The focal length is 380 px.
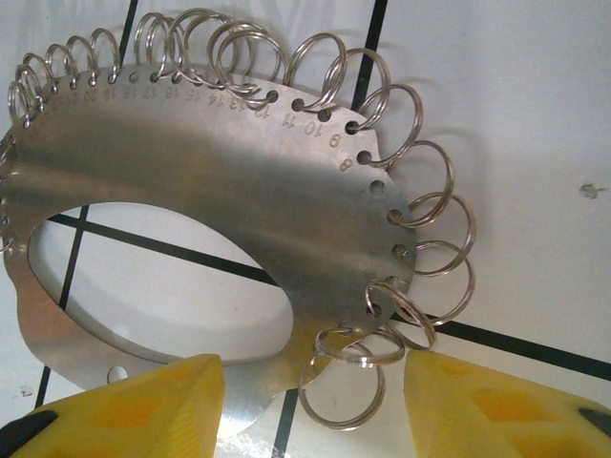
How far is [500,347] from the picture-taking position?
9.5 centimetres

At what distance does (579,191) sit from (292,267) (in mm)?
78

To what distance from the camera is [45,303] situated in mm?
148

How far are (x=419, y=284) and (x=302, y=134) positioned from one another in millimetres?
58

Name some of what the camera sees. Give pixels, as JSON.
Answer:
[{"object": "keyring", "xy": [247, 61]}]

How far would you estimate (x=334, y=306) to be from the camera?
0.356ft

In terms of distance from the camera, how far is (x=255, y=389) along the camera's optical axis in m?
0.116

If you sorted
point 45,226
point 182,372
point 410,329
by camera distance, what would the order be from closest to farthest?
point 182,372
point 410,329
point 45,226

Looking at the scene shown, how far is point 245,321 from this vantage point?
0.391ft

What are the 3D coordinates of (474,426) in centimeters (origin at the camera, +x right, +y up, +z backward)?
(2.6, -3.0, -5.8)

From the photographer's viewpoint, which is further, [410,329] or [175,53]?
[175,53]

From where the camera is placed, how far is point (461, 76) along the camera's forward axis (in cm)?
10.4

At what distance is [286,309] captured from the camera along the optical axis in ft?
0.377

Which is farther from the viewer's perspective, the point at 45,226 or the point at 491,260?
the point at 45,226

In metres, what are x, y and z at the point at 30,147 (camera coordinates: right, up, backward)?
(-0.113, 0.035, -0.154)

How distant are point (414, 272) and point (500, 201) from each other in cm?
2.9

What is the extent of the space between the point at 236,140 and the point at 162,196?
3.3 centimetres

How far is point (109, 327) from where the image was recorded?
0.451 ft
